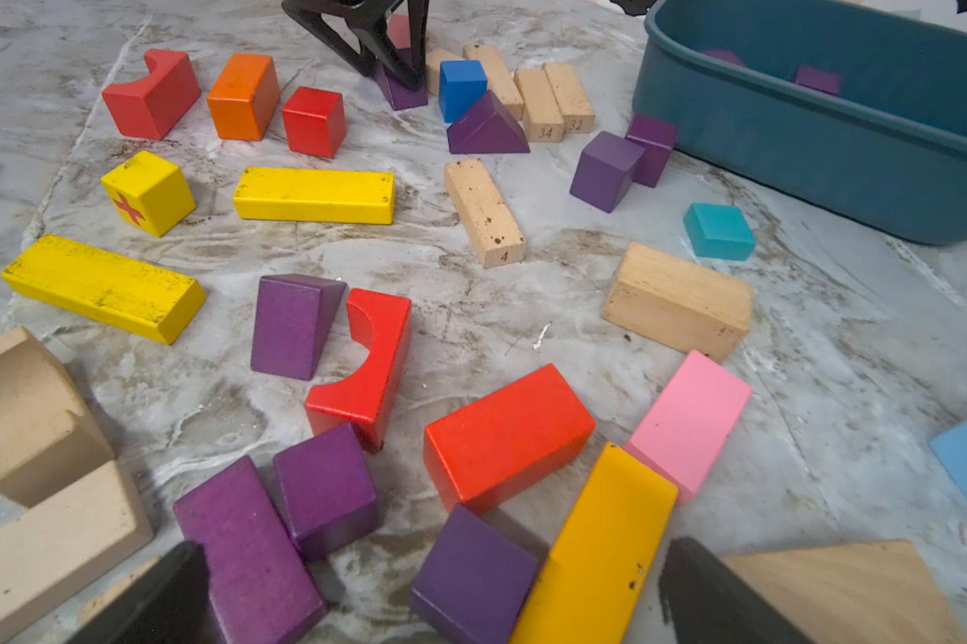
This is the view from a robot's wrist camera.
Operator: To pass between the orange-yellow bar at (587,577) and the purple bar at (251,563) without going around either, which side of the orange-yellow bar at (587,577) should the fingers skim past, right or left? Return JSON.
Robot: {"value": "left"}
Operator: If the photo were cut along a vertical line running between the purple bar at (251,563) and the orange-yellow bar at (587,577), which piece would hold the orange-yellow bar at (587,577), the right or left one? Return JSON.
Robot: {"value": "right"}
